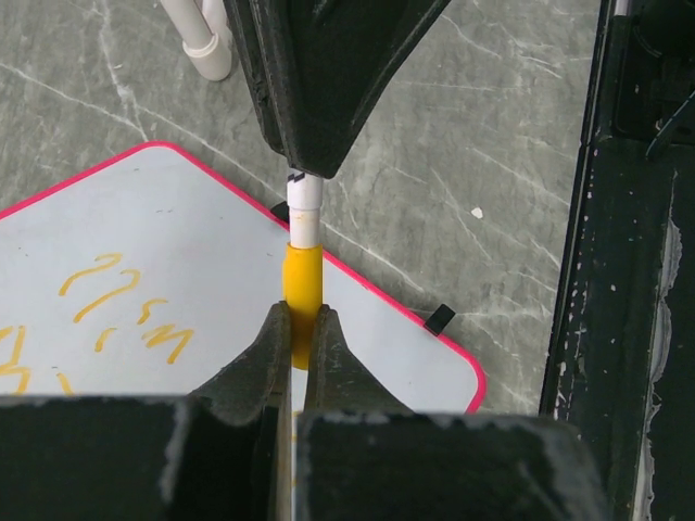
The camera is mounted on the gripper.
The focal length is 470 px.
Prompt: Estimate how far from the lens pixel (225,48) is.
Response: It's 42.1 cm away.

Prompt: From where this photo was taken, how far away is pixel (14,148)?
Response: 45.8 cm.

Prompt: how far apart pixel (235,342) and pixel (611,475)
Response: My estimate is 28.6 cm.

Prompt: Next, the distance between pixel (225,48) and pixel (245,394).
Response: I get 41.5 cm.

